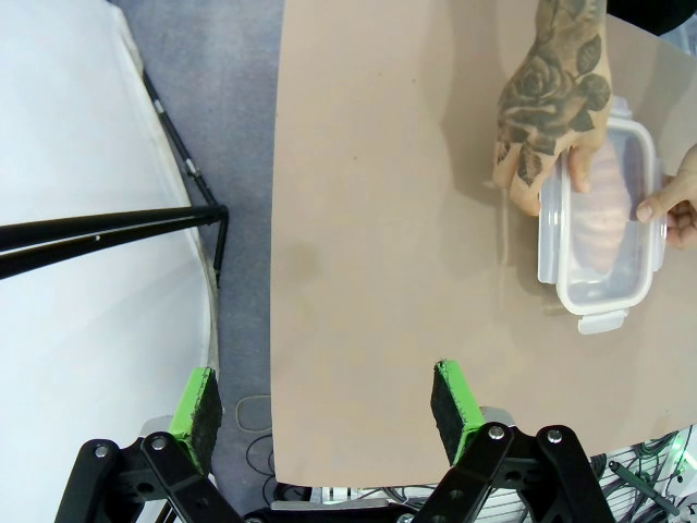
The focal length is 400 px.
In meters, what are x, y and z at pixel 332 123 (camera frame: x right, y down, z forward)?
(-0.015, -0.134, 0.353)

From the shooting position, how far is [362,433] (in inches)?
16.56

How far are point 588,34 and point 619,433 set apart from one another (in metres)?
0.529

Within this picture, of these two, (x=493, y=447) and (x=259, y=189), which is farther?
(x=259, y=189)

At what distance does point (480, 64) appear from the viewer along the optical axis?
1.136 ft

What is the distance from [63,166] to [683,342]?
1.152 meters

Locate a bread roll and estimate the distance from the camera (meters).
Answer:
(601,218), 0.343 meters

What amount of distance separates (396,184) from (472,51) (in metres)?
0.160

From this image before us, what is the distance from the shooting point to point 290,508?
1508 mm

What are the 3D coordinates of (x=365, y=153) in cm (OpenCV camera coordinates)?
(1.6, -10.7, 36.0)

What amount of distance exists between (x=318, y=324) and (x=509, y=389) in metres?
0.235

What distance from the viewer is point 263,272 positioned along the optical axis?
124.4 centimetres

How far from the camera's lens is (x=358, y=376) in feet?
1.330

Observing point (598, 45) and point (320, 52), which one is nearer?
point (598, 45)

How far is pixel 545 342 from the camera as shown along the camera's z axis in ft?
1.345

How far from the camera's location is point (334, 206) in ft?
1.210

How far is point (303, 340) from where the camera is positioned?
1.293 ft
